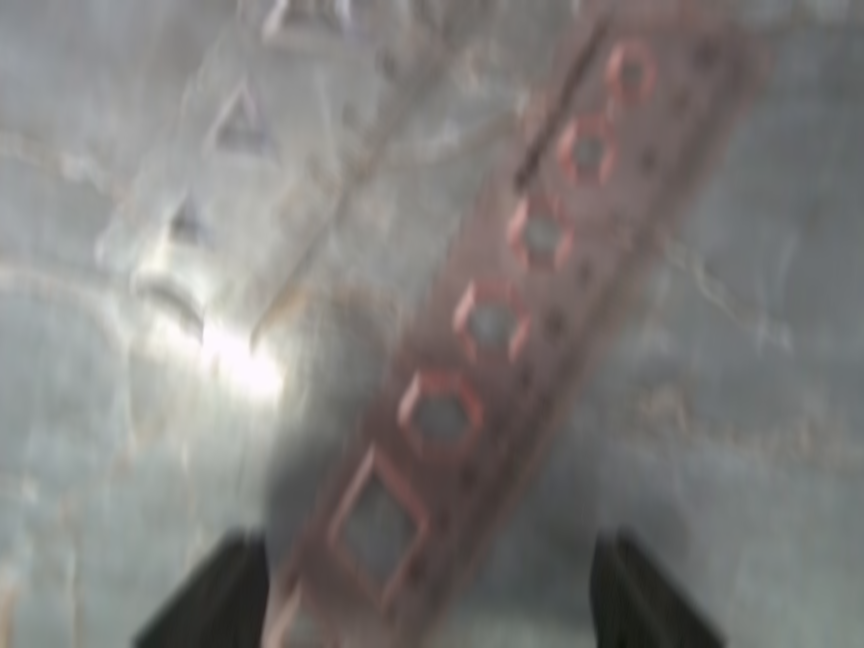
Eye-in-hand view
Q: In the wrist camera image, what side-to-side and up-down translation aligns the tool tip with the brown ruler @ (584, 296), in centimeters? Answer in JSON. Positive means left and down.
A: {"left_cm": -2.8, "down_cm": -4.1}
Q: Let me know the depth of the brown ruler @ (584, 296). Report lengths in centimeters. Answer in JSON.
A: {"answer_cm": 9.4}
